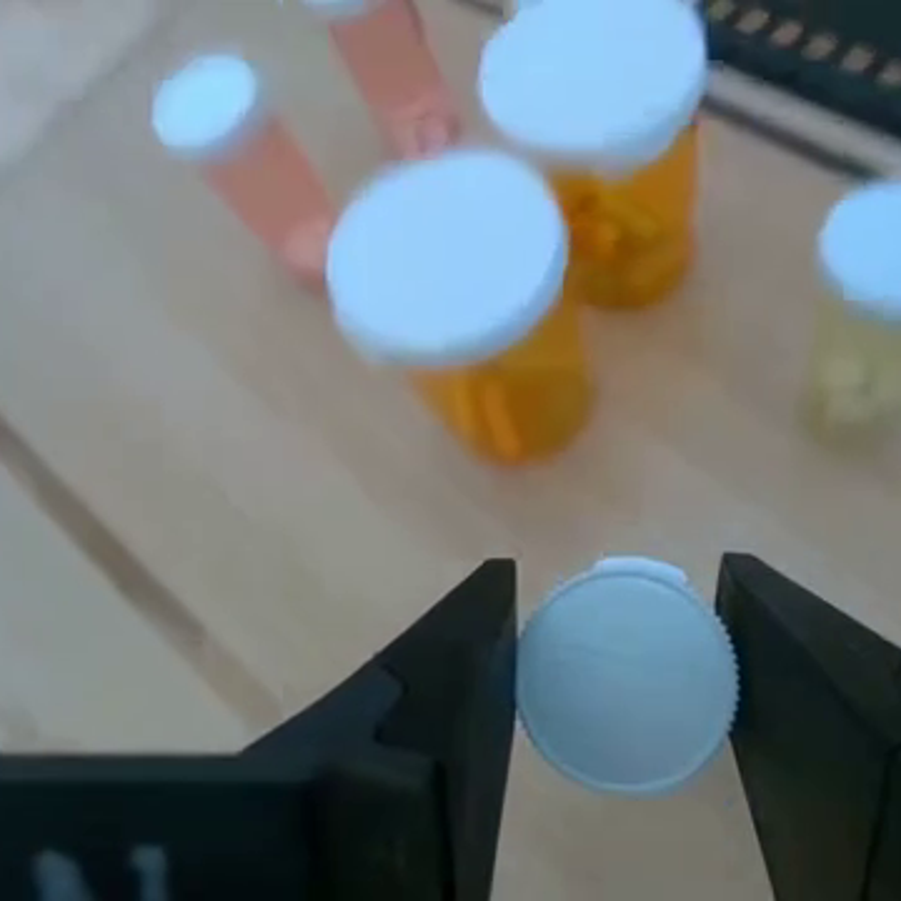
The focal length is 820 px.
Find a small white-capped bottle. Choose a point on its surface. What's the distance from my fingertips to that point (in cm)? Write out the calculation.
Where the fingertips would meet: at (612, 593), depth ~ 10.9 cm
Small white-capped bottle: at (218, 126), depth ~ 18.0 cm
Ahead = object depth - fingertip depth = 18.0 - 10.9 = 7.1 cm
Right of the fingertips ~ -8.1 cm
Down from the fingertips ~ -9.2 cm
Straight-line distance = sqrt(ahead**2 + right**2 + down**2) = sqrt(7.1**2 + (-8.1)**2 + (-9.2)**2) = 14.2 cm
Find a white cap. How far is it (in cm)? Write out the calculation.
Location: (626, 651)
Edges: (556, 591), (695, 772)
Size in pixels = sqrt((695 - 556)**2 + (772 - 591)**2) = 228 px
True size ~ 2.4 cm
Depth = focal length * true size / size in pixels = 820 * 2.4 / 228 = 8.6 cm
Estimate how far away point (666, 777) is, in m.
0.087
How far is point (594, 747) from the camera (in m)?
0.089
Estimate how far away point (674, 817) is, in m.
0.169
